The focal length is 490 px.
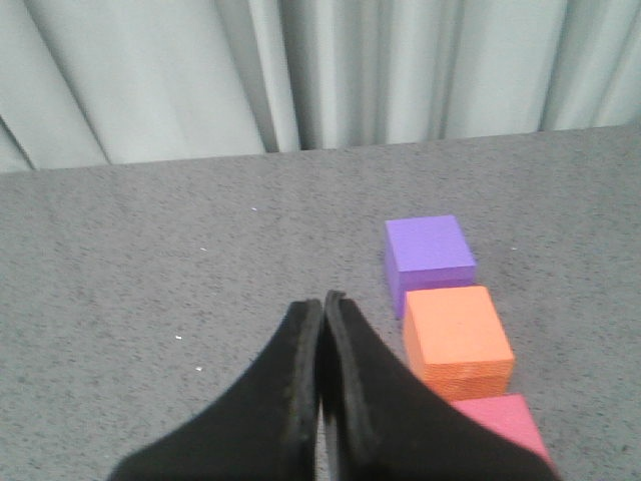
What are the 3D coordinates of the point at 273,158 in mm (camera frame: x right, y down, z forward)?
(-60, -75, 619)

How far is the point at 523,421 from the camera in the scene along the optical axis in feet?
0.96

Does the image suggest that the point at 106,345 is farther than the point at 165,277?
No

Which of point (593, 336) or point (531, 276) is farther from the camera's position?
point (531, 276)

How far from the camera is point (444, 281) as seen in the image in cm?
39.8

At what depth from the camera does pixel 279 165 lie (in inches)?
23.93

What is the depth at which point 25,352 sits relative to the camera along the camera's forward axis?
421 mm

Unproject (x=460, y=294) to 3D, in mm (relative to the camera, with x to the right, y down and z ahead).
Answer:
(103, 56, 366)

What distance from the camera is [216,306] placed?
446 mm

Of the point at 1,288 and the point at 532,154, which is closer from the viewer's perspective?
the point at 1,288

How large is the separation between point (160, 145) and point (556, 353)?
491 millimetres

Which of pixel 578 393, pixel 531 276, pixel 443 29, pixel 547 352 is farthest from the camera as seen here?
pixel 443 29

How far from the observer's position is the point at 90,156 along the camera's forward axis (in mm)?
619

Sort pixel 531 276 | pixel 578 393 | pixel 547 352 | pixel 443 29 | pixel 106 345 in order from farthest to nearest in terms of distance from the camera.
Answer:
pixel 443 29
pixel 531 276
pixel 106 345
pixel 547 352
pixel 578 393

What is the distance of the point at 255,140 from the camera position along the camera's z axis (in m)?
0.62

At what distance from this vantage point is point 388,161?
0.60 meters

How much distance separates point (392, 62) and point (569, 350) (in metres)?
0.37

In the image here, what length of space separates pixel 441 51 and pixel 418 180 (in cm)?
16.0

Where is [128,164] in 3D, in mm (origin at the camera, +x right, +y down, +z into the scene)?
(-244, -67, 625)

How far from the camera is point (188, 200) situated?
0.56m

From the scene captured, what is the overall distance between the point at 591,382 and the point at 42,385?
1.398 ft

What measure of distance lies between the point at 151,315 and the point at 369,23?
400mm

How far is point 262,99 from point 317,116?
0.240 ft
